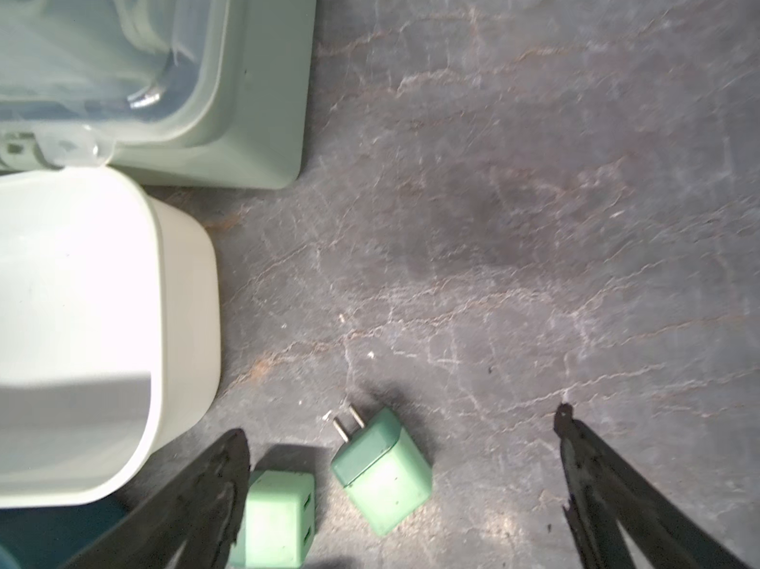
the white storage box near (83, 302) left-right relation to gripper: left
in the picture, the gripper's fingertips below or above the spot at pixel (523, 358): below
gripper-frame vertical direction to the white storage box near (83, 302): down
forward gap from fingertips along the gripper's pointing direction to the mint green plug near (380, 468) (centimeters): 5.4
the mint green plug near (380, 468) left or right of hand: left
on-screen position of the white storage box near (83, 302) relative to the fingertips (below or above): above
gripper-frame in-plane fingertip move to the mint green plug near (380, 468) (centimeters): left by 1.3 and down by 8.3
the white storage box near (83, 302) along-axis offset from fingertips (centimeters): 14.0
